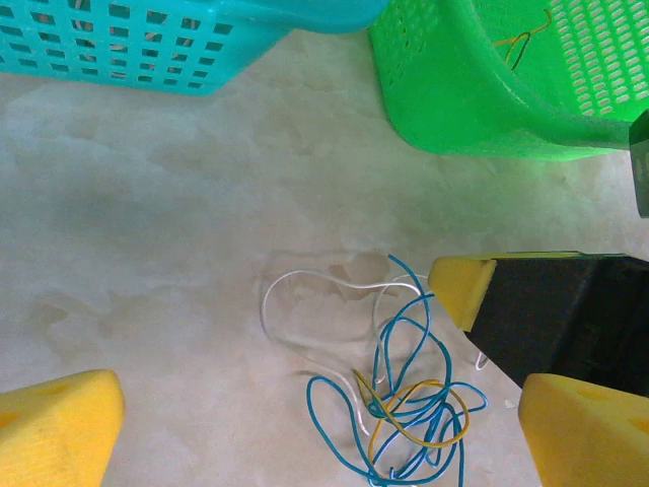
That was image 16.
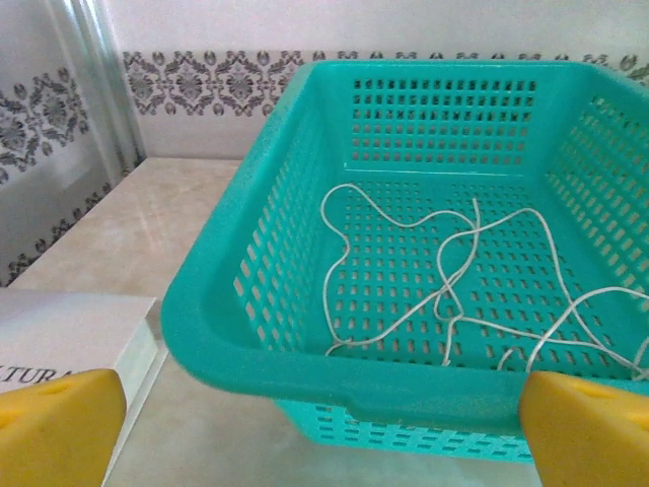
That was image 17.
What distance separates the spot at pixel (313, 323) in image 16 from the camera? 204 millimeters
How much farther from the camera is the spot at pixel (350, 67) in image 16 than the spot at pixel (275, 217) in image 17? 47 millimeters
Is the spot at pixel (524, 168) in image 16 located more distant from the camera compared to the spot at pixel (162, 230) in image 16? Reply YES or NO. YES
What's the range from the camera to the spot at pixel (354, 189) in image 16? 234 millimeters
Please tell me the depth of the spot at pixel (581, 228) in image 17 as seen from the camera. 295 millimeters
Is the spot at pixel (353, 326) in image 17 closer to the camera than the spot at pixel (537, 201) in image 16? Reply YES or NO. YES
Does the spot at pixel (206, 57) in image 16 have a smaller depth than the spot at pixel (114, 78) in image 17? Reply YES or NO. YES
